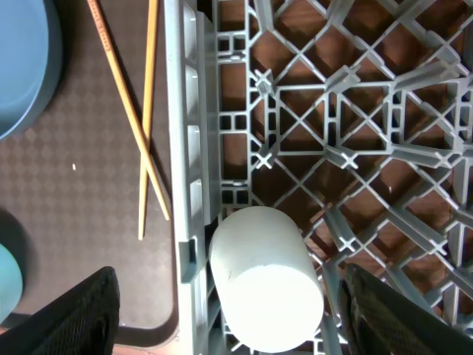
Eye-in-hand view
tool tip to the white cup @ column 262, row 269 - 0.089 m.
